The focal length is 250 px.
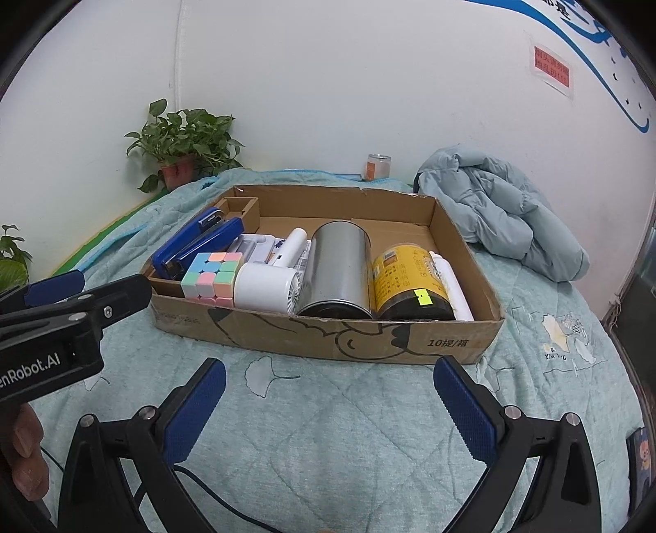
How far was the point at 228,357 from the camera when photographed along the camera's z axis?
259 mm

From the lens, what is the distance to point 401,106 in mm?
705

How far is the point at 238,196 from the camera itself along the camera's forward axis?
497 millimetres

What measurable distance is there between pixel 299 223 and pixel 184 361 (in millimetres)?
350

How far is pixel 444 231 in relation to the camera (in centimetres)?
40.7

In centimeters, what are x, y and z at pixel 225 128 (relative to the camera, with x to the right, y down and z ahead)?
(-38.0, -57.5, 74.5)

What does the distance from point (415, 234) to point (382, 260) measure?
22.6 centimetres

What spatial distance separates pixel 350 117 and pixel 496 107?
58.9 cm

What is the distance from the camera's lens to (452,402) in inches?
3.36

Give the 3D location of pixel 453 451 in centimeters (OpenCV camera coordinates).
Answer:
(11.7, 15.5, 17.6)

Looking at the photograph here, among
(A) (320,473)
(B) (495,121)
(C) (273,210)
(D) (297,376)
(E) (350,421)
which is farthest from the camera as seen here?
(B) (495,121)

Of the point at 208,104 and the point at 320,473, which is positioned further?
the point at 208,104

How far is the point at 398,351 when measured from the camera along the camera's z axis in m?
0.245

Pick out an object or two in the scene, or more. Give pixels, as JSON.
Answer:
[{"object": "white tube", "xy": [450, 287]}]

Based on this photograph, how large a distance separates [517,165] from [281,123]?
96.6 cm

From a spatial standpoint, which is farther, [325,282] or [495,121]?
[495,121]

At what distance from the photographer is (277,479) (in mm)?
162

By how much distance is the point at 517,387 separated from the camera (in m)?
0.210
